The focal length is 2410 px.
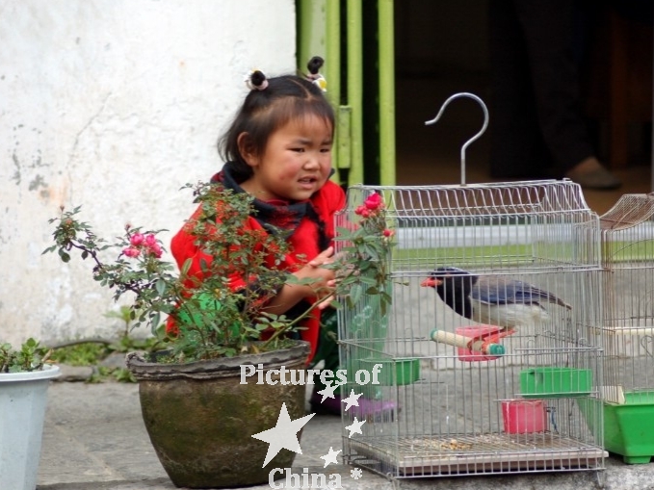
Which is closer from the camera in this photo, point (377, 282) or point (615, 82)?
point (377, 282)

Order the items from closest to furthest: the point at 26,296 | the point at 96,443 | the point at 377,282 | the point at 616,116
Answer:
the point at 377,282
the point at 96,443
the point at 26,296
the point at 616,116

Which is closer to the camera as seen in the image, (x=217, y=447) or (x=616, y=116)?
(x=217, y=447)

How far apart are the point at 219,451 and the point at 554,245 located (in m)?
1.34

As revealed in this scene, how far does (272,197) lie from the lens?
841 cm

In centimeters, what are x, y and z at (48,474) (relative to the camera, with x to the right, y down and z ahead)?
(-91, 75, 787)

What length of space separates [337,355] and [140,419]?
86cm

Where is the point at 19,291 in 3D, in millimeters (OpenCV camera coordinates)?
(-1342, 202, 10522)

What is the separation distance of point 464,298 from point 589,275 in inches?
15.2

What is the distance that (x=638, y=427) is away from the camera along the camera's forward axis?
7468 mm

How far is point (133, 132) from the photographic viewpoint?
10572mm

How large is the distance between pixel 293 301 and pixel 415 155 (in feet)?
31.8

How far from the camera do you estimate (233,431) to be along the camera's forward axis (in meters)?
6.76

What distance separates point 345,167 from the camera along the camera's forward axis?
10212mm

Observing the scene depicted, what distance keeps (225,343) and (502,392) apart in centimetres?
93

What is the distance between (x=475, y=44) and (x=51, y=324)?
11.3 metres

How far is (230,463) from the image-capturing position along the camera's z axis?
22.5 feet

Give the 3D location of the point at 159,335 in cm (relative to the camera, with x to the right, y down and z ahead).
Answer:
(-51, 27, 728)

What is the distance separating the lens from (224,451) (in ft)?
22.3

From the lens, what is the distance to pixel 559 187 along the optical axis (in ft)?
24.9

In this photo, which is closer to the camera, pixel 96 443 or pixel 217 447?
pixel 217 447

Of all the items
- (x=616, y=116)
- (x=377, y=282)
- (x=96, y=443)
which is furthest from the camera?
(x=616, y=116)

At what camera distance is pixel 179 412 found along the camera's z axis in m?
6.76
